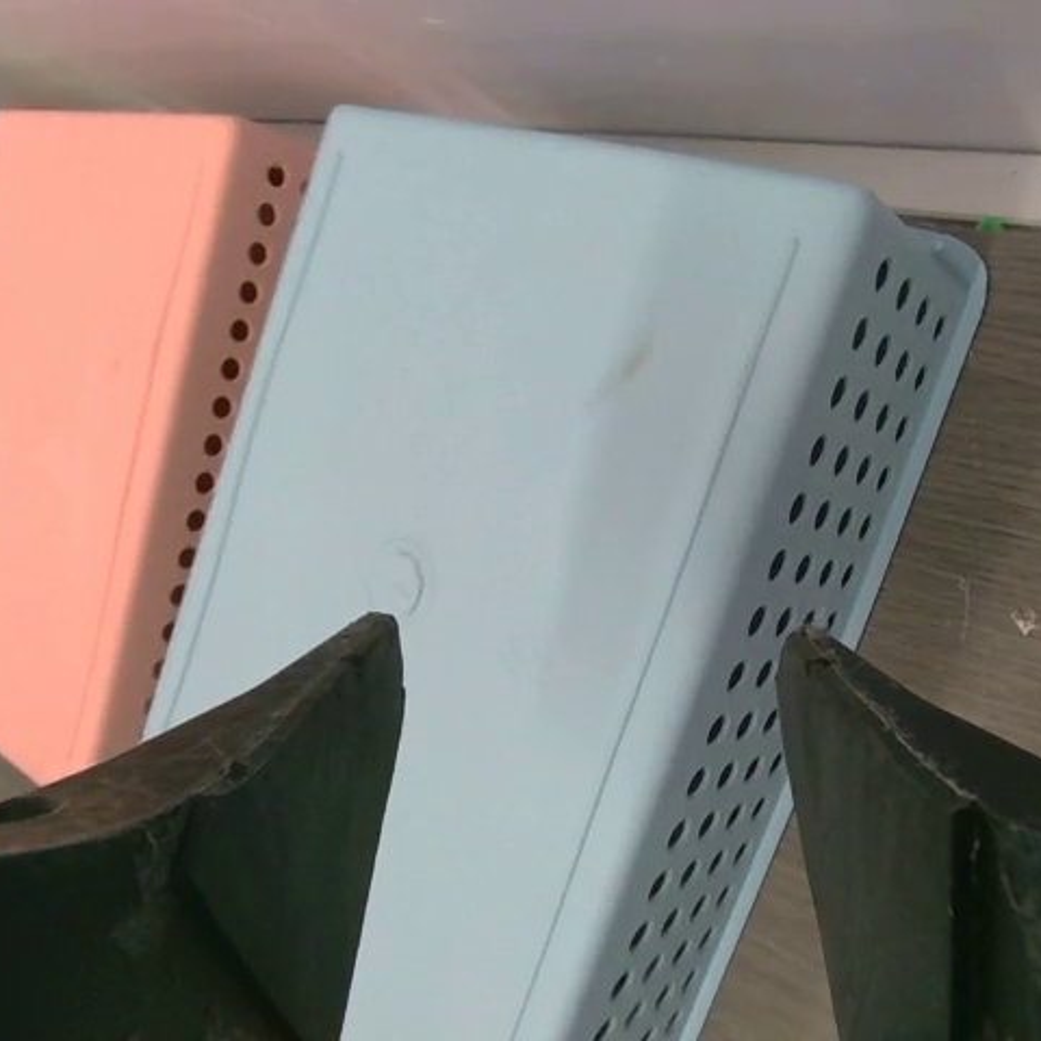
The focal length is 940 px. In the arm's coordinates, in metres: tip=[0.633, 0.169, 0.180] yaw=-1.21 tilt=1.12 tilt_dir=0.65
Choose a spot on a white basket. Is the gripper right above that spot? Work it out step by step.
White basket: at (614, 348)
Spot straight below the gripper: (747, 659)
Error right in the picture ≈ -0.030 m
Error up in the picture ≈ 0.076 m
Picture right, in the arm's axes = (cos(yaw), sin(yaw)) = (cos(-1.21), sin(-1.21)) = (0.353, -0.936)
Picture up, in the arm's axes = (-sin(yaw), cos(yaw)) = (0.936, 0.353)
Move = error right × picture right + error up × picture up = -0.030 × (0.353, -0.936) + 0.076 × (0.936, 0.353) = (0.061, 0.055) m
New position = tip + move = (0.633, 0.169) + (0.061, 0.055) = (0.694, 0.224) m
Distance to move = √(0.061² + 0.055²) = 0.082 m
Lined up (within 0.02 m)? 0.082 ≥ 0.02, so no
